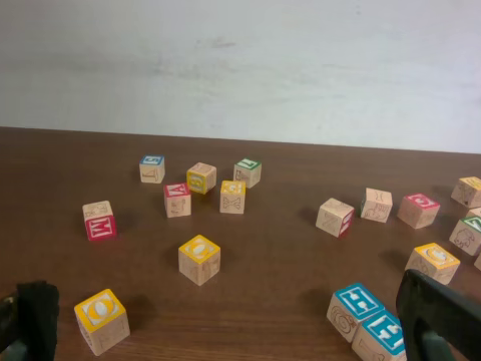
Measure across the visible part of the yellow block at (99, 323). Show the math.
Actual span ≈ 3.7 cm
Edge pixels: (81, 333), (125, 310)
Span in the image = √((125 - 81)² + (333 - 310)²) = 50 px
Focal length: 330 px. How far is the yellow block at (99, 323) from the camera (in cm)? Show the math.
Depth = focal length × actual span / span in the image = 330 × 3.7 / 50 = 24.4 cm
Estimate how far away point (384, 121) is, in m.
0.613
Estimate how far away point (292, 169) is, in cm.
55.1
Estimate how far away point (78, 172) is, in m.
0.527
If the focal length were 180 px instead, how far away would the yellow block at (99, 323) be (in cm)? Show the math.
Depth = focal length × actual span / span in the image = 180 × 3.7 / 50 = 13.3 cm
